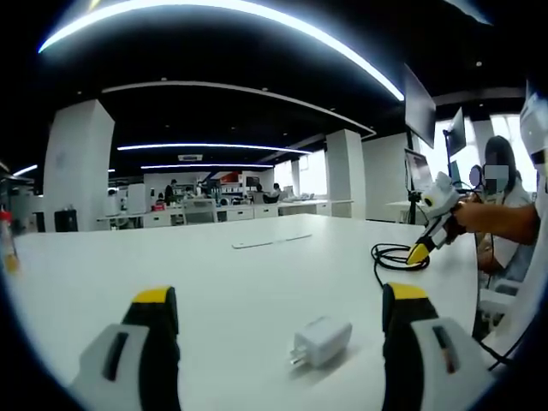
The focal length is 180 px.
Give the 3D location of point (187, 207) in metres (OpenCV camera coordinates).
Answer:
(-1.096, 0.032, 2.016)

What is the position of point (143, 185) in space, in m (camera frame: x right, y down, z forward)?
(-1.796, -0.262, 1.916)

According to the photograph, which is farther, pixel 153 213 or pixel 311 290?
pixel 153 213

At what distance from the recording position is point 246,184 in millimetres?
5789

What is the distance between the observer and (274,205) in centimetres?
290.5

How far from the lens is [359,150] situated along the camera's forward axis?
4.53 m

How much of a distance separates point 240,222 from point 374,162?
204.71 inches

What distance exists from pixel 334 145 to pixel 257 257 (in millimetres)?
4923

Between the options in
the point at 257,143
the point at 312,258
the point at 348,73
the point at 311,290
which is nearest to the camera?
the point at 311,290

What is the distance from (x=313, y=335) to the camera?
0.12 m

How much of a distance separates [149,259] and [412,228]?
3.156ft

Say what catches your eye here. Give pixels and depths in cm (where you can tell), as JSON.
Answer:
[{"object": "white charger adapter", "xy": [321, 341], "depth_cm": 11.3}, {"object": "cable coil", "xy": [392, 259]}, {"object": "white table", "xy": [214, 274], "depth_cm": 34.3}, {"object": "thin white strip", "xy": [274, 242], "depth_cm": 59.4}, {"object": "seated person", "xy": [505, 193]}]

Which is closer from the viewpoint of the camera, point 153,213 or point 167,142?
point 153,213

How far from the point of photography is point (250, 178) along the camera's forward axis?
227.99 inches

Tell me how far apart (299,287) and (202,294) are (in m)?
0.17

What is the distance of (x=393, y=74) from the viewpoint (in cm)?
180.6

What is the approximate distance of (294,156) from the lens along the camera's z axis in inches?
246.01

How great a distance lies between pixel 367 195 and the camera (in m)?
5.17
